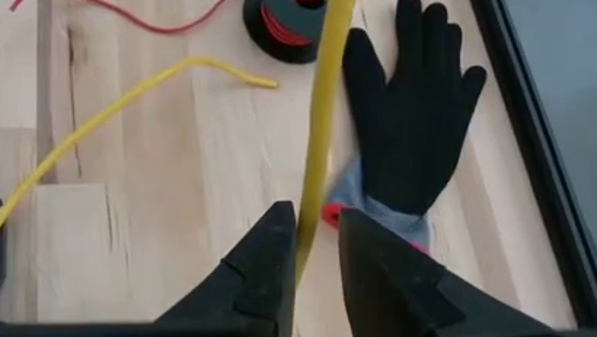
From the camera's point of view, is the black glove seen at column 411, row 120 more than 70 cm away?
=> no
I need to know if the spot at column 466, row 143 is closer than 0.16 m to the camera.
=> no
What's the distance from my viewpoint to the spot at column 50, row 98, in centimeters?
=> around 24.9 cm
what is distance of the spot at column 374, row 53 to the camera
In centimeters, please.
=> around 34.2 cm
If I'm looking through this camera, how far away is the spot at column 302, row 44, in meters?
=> around 0.321 m
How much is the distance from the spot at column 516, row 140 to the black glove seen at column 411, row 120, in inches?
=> around 4.7 in
